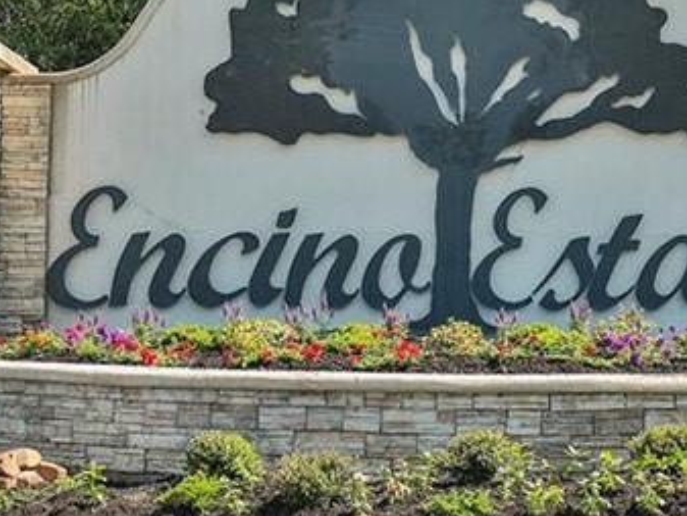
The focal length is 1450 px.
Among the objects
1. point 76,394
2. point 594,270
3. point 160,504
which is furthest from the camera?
point 594,270

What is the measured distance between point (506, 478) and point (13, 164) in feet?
15.3

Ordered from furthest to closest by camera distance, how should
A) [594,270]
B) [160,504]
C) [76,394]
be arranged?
1. [594,270]
2. [76,394]
3. [160,504]

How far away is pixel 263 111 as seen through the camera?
394 inches

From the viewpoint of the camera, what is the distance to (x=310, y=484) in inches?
259

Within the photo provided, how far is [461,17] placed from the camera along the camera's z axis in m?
10.00

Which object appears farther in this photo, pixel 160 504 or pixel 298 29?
pixel 298 29

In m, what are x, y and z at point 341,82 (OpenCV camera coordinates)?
(-0.01, -1.21, 10.01)

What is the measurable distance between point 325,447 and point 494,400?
0.93m

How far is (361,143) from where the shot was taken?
32.7 ft

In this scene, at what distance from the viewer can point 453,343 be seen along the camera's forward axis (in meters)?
8.59

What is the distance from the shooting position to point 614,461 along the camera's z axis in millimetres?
7061

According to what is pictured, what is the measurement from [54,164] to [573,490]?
188 inches

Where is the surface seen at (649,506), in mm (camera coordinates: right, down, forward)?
(1372, 1115, 6443)

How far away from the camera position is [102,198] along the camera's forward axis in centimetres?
1001

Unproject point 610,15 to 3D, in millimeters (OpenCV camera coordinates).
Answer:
(1863, -1692, 9957)

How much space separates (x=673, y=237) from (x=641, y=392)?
8.13 ft

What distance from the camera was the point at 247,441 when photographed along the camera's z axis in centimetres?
769

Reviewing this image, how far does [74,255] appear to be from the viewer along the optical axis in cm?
997

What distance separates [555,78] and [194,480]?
4410 mm

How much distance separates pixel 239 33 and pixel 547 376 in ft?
11.9

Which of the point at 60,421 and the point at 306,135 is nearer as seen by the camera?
the point at 60,421

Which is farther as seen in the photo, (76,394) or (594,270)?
(594,270)
